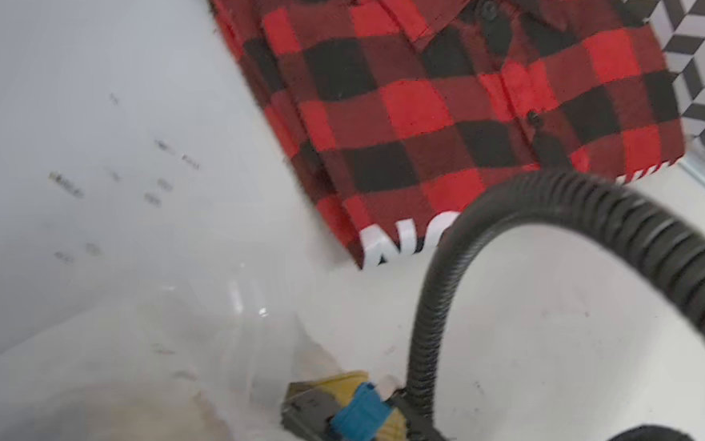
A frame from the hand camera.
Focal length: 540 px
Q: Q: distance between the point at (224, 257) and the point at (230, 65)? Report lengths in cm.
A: Somewhere around 12.5cm.
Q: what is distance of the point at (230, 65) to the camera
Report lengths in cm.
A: I'd estimate 39.4cm.
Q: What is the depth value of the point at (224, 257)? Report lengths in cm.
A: About 34.4cm.
